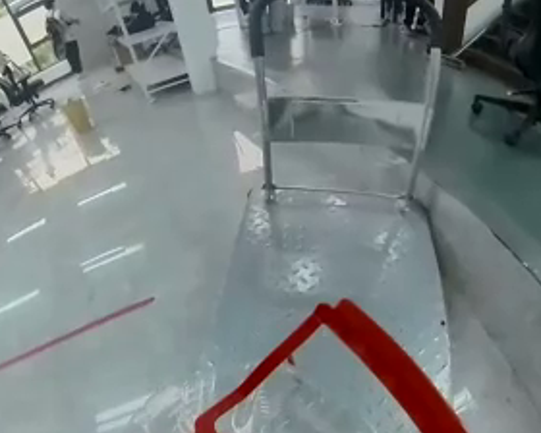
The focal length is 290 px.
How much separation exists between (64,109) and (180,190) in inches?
73.57

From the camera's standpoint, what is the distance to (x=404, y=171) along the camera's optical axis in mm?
1156

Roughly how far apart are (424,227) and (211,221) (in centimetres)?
84.9

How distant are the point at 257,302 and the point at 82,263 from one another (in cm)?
93.8

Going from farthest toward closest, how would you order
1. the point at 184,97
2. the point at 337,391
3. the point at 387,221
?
the point at 184,97, the point at 387,221, the point at 337,391

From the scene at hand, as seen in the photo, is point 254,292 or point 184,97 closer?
point 254,292

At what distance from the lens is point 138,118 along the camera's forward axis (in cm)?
252.9

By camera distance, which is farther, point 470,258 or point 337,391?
point 470,258

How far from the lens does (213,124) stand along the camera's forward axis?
2.186 metres

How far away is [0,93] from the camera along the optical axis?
132.69 inches

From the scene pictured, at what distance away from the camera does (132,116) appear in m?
2.602

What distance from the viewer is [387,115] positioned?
898 millimetres

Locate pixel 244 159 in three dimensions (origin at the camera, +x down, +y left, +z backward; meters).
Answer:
(-0.324, 0.141, -1.742)

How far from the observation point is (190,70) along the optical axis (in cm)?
265.7

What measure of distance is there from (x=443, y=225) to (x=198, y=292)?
912 mm

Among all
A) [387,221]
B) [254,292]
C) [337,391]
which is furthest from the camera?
[387,221]

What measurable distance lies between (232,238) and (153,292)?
1.311ft

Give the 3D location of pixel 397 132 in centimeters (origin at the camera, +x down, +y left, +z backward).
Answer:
(-26.2, -37.4, -92.1)

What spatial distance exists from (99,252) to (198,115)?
58.68 inches

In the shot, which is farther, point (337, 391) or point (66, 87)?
point (66, 87)

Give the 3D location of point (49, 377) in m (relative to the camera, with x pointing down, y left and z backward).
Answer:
(0.533, 0.802, -0.752)

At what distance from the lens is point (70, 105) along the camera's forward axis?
2431 millimetres

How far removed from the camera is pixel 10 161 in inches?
99.27
